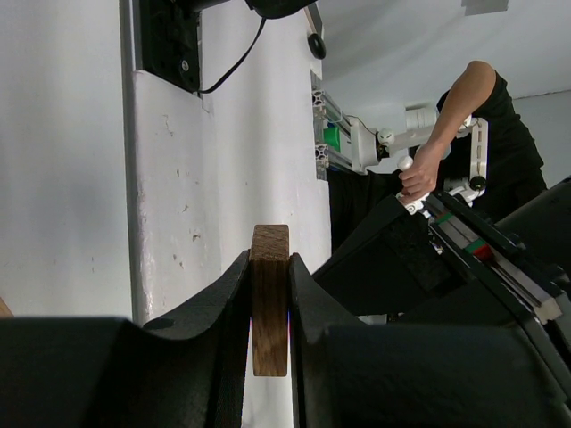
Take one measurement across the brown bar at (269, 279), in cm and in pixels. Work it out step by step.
True size ≈ 5.7 cm
Edge pixels: (269, 226), (269, 375)
Apparent size = 375 − 226 = 149 px
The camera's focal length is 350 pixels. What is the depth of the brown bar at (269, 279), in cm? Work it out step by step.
Depth = focal length × true size ÷ apparent size = 350 × 5.7 ÷ 149 = 13.4 cm
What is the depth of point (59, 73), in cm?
23.2
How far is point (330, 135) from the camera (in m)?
0.845
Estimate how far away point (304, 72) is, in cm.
71.7
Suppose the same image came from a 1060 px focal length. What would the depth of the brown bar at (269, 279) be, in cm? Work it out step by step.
Depth = focal length × true size ÷ apparent size = 1060 × 5.7 ÷ 149 = 40.6 cm
